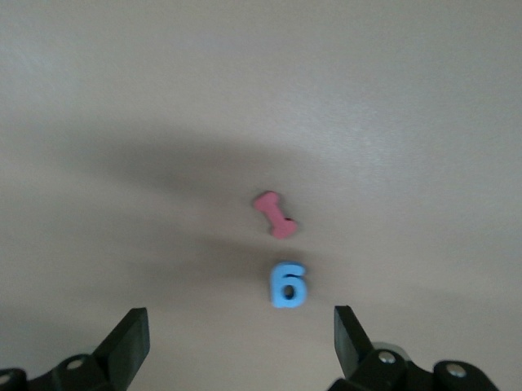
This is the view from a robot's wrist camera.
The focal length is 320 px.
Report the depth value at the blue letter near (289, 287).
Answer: 0.230 meters
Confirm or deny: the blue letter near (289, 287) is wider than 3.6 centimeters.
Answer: no
